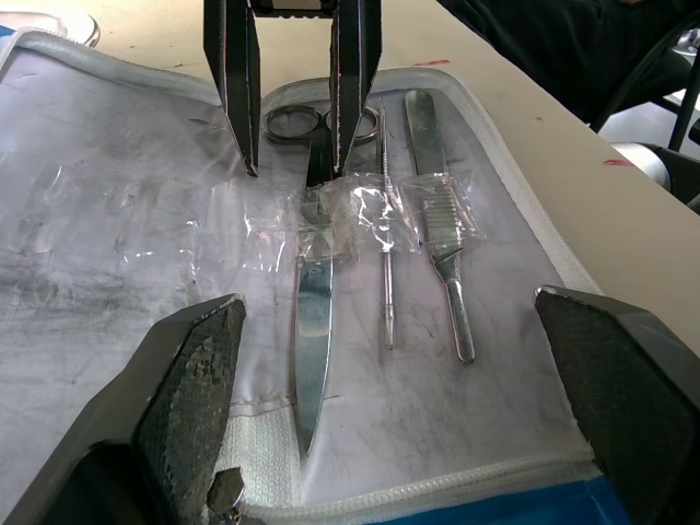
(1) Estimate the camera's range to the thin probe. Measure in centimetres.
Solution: It's 11.5 cm away.
